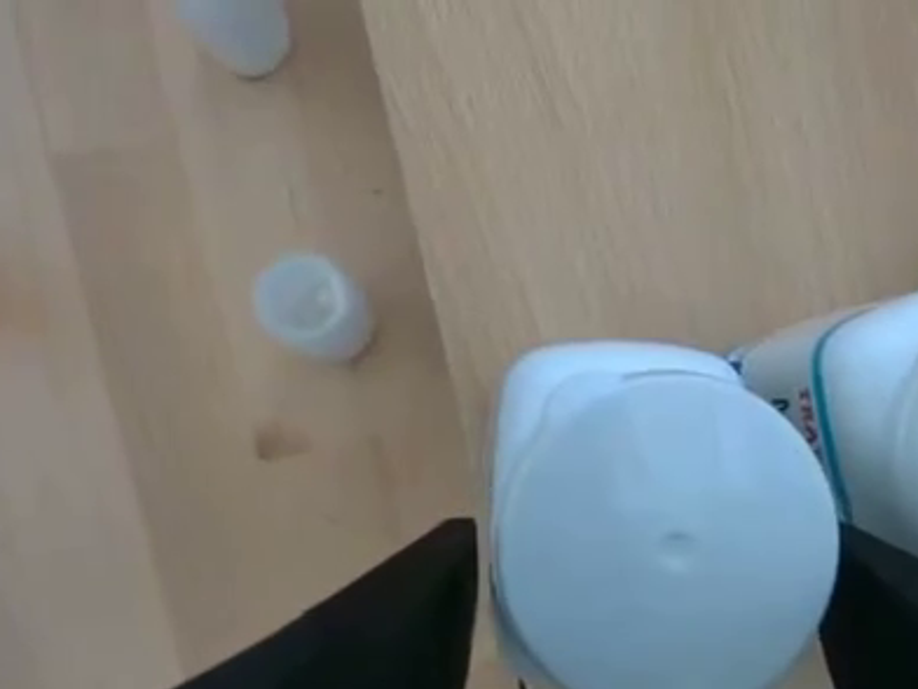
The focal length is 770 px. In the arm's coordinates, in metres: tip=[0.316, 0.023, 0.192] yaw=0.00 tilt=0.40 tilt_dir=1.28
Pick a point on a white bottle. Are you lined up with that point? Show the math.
White bottle: pixel (661, 558)
Going straight down, the gripper lands at: (646, 551)
Gap right in the image ≈ -0.003 m
Gap up in the image ≈ 0.003 m
Image right, in the arm's axes = (cos(yaw), sin(yaw)) = (cos(0.00), sin(0.00)) = (1.000, 0.000)
Image up, in the arm's axes = (-sin(yaw), cos(yaw)) = (0.000, 1.000)
Move = gap right × image right + gap up × image up = -0.003 × (1.000, 0.000) + 0.003 × (0.000, 1.000) = (-0.003, 0.003) m
Target = tip + move = (0.316, 0.023) + (-0.003, 0.003) = (0.313, 0.026) m
Distance to move = √((-0.003)² + 0.003²) = 0.004 m
Lined up (within 0.02 m)? 0.004 < 0.02, so yes
